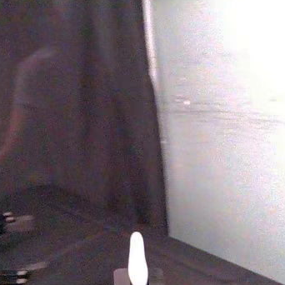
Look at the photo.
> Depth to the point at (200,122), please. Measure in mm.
Somewhere near 834 mm.
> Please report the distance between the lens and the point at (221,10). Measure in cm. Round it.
The camera is 72 cm from the point at (221,10).
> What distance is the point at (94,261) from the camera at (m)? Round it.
Looks like 0.51 m.
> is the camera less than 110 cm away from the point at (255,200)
yes
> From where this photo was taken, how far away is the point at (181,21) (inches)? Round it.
About 32 in from the camera.
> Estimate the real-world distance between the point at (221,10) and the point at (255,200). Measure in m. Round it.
My estimate is 0.43 m.
